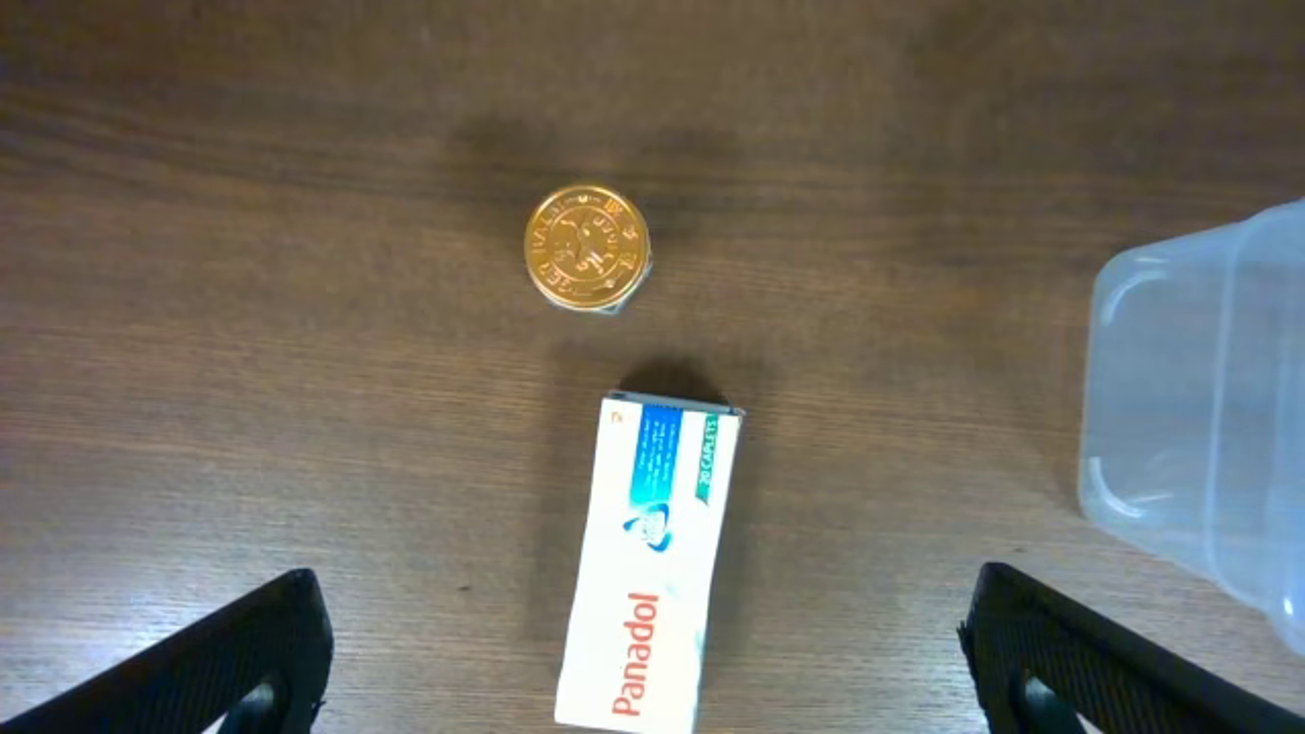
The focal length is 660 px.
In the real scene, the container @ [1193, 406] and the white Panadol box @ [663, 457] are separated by 16.2cm, point to point.
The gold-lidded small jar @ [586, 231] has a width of 3.9cm.
